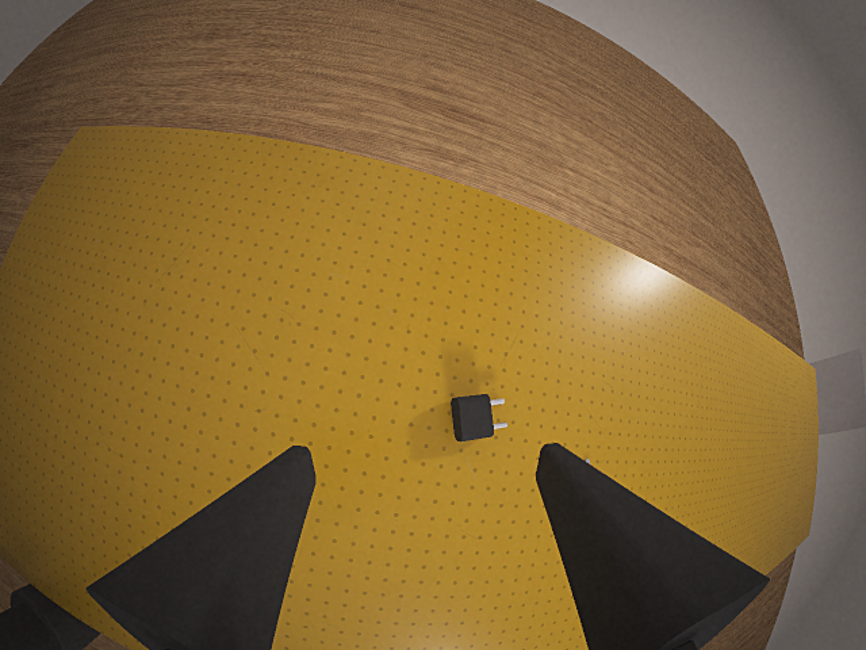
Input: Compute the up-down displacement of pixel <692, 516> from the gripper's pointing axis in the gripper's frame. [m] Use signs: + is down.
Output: 0.236
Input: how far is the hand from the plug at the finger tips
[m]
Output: 0.134
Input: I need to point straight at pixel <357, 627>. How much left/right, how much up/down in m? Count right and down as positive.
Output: (-0.056, 0.199)
